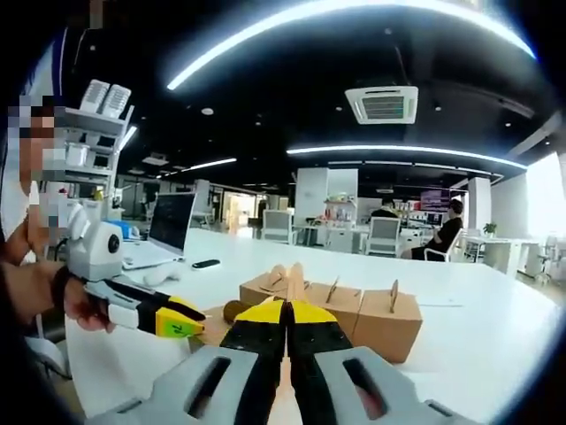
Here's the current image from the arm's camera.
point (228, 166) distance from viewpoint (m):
4.936
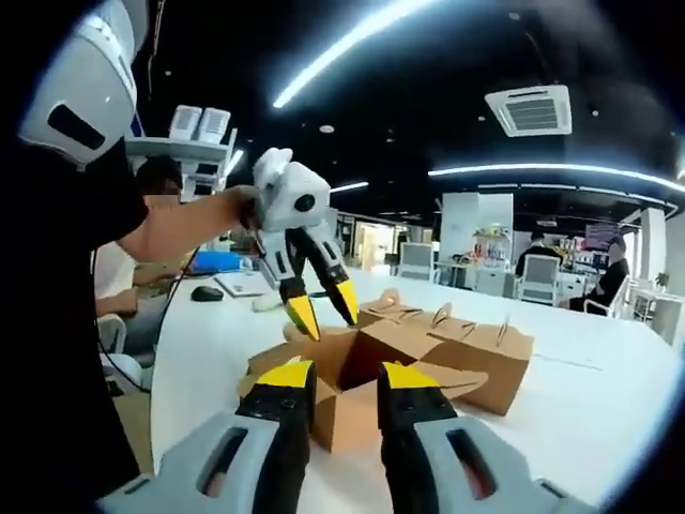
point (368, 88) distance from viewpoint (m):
1.942
